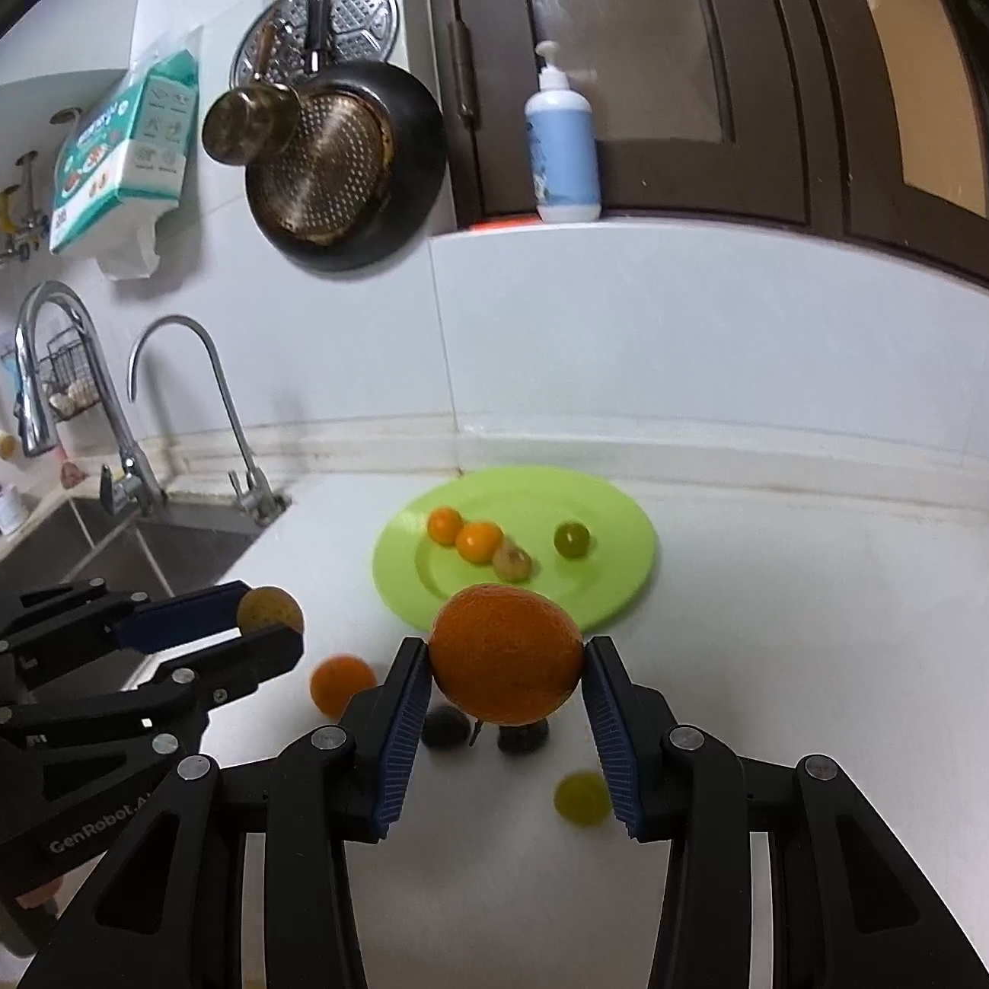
I'd like to know the width of the large orange near 505,653. -> 3.7 centimeters
Which is further off, the large orange near 505,653 or the soap bottle near 552,135? -> the soap bottle
Find the distance between the green plate near 416,575 and the camera. -> 34.8 centimeters
What depth does the camera see the pan near 353,183 at? -> 31.0 centimeters
